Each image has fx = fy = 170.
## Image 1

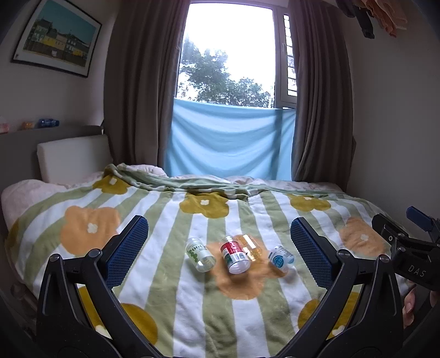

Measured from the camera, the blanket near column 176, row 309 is 0.9 feet away.
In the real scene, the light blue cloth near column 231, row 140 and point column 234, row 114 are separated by 0.7 feet, point to point.
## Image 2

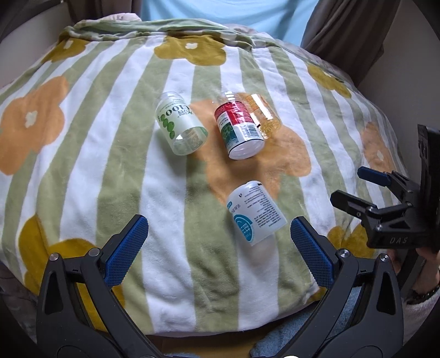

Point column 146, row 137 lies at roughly 0.9 feet from the camera.
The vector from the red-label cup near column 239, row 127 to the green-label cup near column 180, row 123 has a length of 0.3 feet.
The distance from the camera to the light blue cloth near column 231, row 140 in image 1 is 4.5 feet.
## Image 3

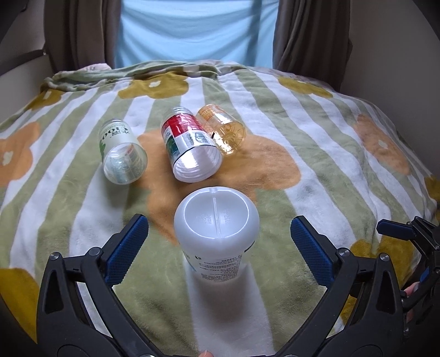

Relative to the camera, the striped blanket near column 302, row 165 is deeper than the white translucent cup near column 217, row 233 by 0.5 feet.
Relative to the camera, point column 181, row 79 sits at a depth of 1.7 feet.
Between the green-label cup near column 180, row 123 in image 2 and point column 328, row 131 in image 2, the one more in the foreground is the green-label cup near column 180, row 123 in image 2.
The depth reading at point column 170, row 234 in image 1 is 1.9 feet.
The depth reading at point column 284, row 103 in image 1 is 4.3 feet.
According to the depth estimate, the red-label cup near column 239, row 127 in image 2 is 0.9 feet from the camera.
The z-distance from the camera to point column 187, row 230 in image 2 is 0.7 feet.
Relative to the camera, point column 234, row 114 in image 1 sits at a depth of 4.4 feet.
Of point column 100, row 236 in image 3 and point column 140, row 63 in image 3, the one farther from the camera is point column 140, row 63 in image 3.
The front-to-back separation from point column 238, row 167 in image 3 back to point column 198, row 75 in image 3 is 1.0 feet.
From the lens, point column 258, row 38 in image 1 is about 3.9 feet away.
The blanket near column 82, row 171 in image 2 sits 0.7 feet from the camera.
